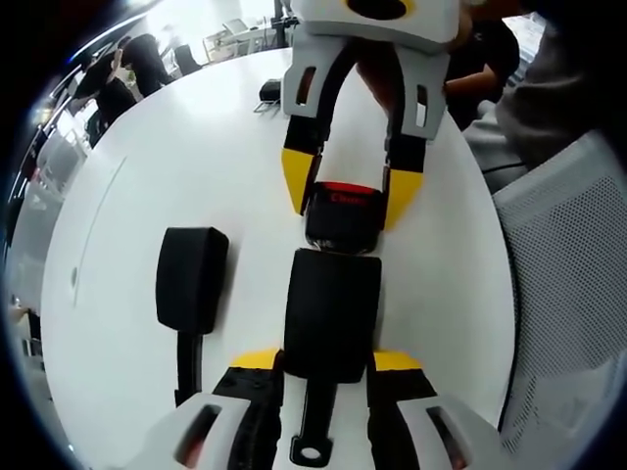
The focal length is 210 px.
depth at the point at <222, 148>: 187 millimetres
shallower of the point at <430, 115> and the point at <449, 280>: the point at <430, 115>
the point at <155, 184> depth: 178 millimetres
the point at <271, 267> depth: 141 millimetres
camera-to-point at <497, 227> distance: 148 millimetres
